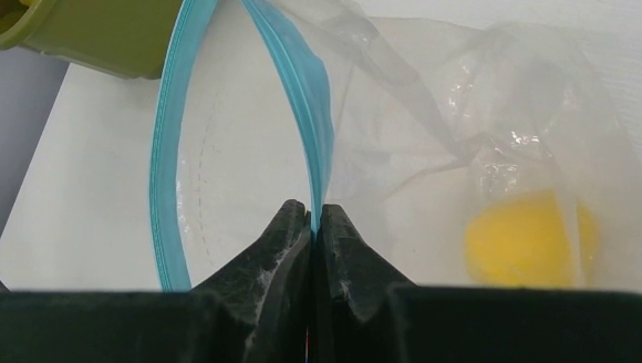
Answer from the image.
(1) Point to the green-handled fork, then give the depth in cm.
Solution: No green-handled fork in view, so I can't say.
(2) Give me the range from the camera to the yellow fruit. (Unit: cm) Round it.
Solution: roughly 29 cm
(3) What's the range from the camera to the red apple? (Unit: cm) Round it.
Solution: This photo doesn't show any red apple.
